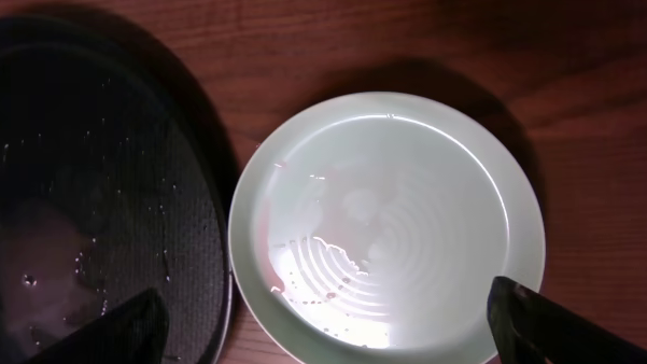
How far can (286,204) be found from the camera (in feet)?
0.780

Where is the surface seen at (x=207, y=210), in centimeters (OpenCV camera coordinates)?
(-8.7, 2.1, 25.9)

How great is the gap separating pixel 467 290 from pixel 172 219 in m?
0.218

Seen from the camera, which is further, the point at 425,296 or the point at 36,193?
the point at 36,193

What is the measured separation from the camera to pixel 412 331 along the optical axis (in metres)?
0.231

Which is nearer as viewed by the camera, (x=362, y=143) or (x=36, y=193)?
(x=362, y=143)

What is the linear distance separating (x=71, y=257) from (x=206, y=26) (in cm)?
23.1

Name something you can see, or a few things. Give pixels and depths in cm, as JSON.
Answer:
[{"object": "round tray", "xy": [84, 207], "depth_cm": 28.9}, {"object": "plate", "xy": [385, 228], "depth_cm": 22.8}]

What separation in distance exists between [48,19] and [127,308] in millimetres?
287

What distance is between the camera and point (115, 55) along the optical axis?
25.4 cm

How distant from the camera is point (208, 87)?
0.832 ft

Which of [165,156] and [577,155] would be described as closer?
[577,155]

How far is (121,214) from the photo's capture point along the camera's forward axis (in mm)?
281

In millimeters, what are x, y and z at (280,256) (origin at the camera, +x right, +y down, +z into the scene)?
(-30, 53, 246)

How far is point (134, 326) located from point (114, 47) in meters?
0.247

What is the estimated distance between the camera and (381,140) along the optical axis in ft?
0.704

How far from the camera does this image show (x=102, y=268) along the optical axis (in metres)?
0.293

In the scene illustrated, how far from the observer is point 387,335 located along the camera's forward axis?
0.236m
